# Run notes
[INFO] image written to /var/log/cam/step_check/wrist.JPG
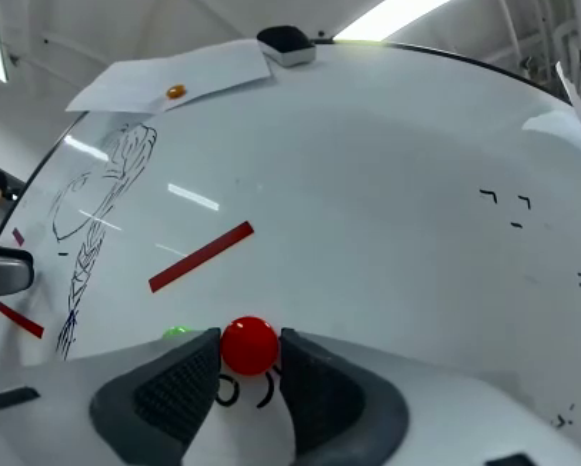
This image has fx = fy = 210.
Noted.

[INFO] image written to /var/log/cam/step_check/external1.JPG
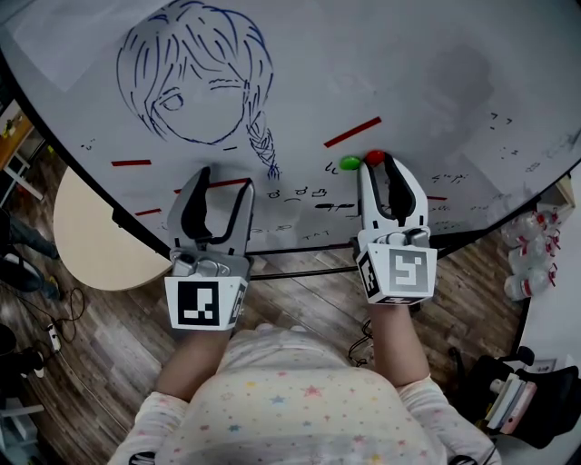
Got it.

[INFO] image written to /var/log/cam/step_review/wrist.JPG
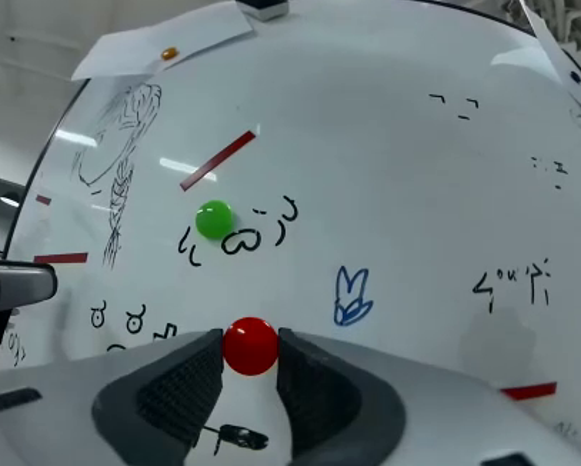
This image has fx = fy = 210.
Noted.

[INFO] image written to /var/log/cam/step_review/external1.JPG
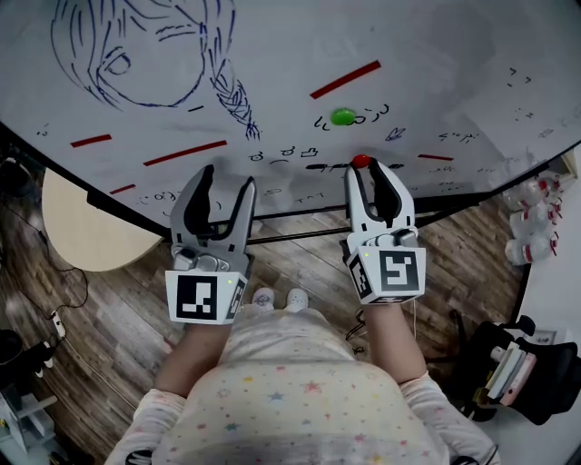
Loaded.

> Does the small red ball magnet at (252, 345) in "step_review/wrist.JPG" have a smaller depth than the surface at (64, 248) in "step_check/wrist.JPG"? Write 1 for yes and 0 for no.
1
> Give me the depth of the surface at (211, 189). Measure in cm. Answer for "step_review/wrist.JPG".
~16.5 centimeters.
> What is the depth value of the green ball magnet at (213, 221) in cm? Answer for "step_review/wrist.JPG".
~14.7 centimeters.
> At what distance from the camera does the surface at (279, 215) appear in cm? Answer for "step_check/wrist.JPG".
~14.4 centimeters.
